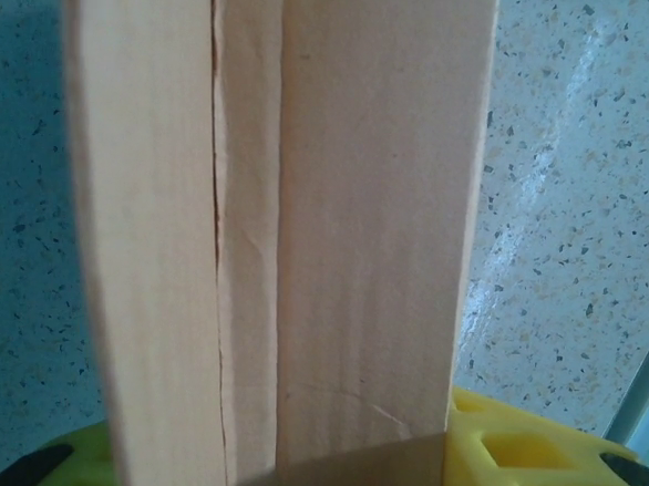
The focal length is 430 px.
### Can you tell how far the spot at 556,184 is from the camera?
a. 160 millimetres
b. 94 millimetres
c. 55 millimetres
a.

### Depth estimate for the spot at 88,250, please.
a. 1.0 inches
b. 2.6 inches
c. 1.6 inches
c.

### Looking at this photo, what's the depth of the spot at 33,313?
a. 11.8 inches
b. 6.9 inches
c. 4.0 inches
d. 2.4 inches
b.

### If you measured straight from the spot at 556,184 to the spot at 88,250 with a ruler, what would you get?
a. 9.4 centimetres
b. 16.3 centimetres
b.

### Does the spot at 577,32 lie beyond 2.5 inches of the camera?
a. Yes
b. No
a.

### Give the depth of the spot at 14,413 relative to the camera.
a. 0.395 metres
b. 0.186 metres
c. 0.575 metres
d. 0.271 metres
b.

